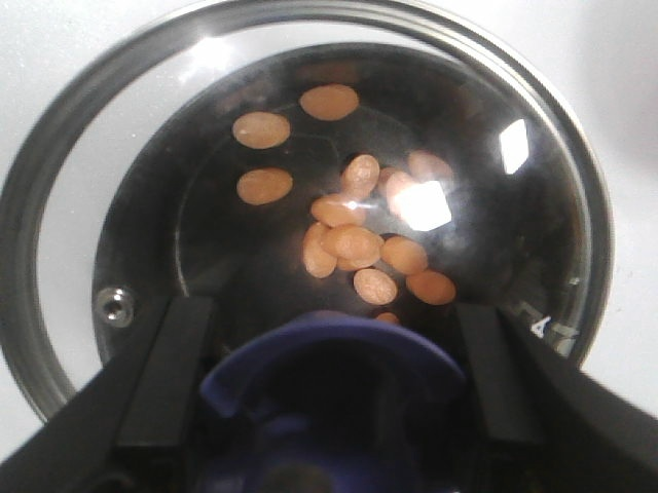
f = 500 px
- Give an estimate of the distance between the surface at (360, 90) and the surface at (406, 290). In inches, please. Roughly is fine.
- 4 in
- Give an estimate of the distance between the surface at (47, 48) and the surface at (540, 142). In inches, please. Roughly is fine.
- 8 in
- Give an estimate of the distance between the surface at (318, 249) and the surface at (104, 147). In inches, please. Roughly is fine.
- 4 in
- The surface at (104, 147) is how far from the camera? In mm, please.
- 236 mm
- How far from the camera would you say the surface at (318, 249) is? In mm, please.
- 253 mm
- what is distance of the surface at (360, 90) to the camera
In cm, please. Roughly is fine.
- 23 cm
